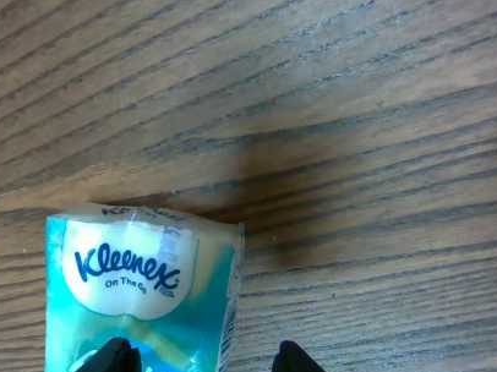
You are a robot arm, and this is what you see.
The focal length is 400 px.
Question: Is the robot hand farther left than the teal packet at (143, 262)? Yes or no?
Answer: no

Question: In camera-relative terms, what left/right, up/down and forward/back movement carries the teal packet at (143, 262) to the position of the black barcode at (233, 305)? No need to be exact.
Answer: 23 millimetres right, 13 millimetres down and 12 millimetres forward

